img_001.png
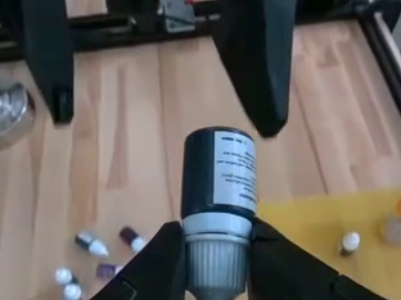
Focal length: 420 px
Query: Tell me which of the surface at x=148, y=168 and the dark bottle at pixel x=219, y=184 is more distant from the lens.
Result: The surface at x=148, y=168
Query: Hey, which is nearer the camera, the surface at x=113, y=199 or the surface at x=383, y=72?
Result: The surface at x=113, y=199
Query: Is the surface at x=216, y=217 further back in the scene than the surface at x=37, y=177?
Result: No
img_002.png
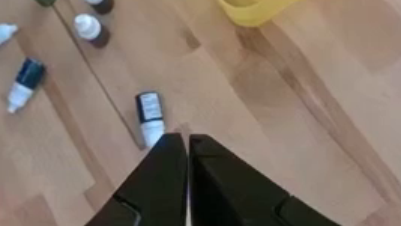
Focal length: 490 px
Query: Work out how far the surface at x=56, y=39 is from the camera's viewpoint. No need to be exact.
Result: 41 cm
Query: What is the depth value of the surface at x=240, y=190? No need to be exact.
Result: 8 cm
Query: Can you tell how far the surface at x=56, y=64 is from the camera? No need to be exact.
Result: 41 cm
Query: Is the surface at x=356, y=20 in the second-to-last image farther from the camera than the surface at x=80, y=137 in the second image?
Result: Yes
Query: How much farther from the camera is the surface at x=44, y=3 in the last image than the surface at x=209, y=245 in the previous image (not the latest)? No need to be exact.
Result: 32 cm
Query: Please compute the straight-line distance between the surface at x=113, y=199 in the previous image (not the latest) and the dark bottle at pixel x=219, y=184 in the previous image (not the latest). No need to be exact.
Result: 50 cm
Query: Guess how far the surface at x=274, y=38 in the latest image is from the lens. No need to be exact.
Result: 39 cm
